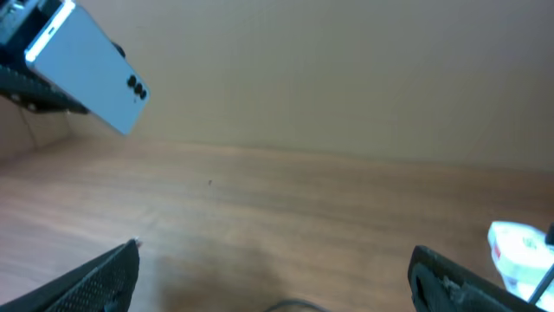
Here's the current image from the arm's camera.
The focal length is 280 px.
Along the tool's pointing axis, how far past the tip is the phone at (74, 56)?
I'd say 19.3 centimetres.
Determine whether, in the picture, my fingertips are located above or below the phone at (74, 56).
The fingertips appear below the phone at (74, 56) in the picture.
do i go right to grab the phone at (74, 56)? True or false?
false
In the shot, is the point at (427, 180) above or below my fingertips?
In the shot, the point at (427, 180) is above the fingertips.
